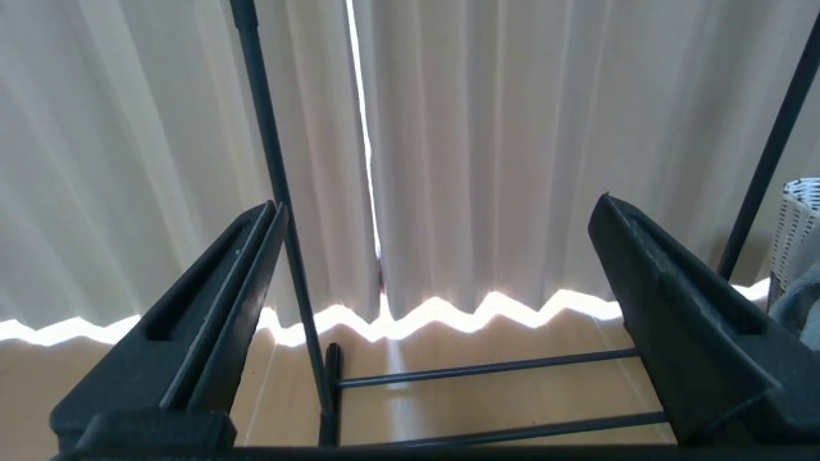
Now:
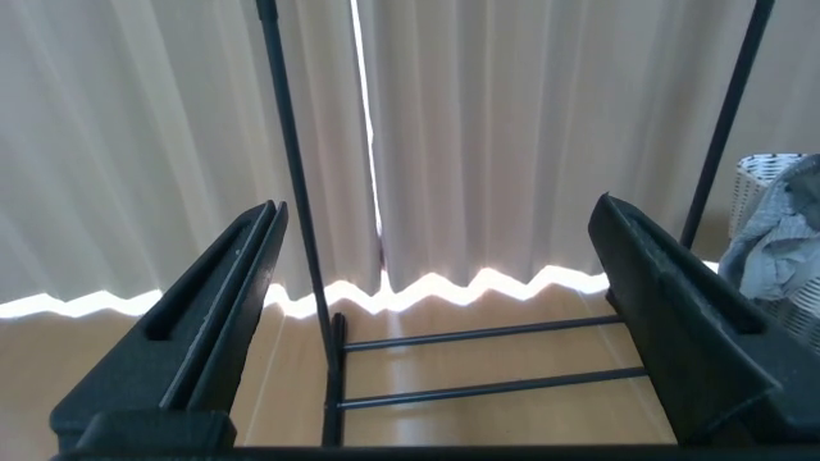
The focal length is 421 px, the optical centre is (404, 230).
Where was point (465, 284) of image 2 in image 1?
[472, 310]
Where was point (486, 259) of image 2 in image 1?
[494, 281]
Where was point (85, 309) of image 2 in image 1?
[57, 337]
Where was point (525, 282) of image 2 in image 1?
[537, 308]
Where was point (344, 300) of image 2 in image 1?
[339, 326]
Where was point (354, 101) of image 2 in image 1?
[349, 113]
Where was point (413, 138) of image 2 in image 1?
[415, 153]
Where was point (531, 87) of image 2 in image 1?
[547, 97]
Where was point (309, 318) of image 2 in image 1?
[301, 347]
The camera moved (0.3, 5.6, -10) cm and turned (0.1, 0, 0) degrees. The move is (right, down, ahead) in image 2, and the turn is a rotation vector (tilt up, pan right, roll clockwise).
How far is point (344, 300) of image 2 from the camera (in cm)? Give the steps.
Match in image 1: (339, 326)
Lens distortion: small
Without the rotation = (339, 326) rotated by (-0.1, 0, 0) degrees = (339, 327)
Shift in y = 327 - 300 = 27 px
Pixels from centre = 327 - 230 = 97 px
Depth = (focal length * move down - pixels from centre * move ahead) / shift = (421 * 5.6 - 97 * (-10)) / 27 = (2357.6 - (-970)) / 27 = 3327.6 / 27 = 123.2 cm
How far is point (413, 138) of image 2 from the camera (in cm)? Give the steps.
Match in image 1: (415, 153)
Lens distortion: small
Without the rotation = (415, 153) rotated by (-0.1, 0, 0) degrees = (415, 154)
Shift in y = 154 - 138 = 16 px
Pixels from centre = 154 - 230 = -76 px
Depth = (focal length * move down - pixels from centre * move ahead) / shift = (421 * 5.6 - (-76) * (-10)) / 16 = (2357.6 - 760) / 16 = 1597.6 / 16 = 99.8 cm
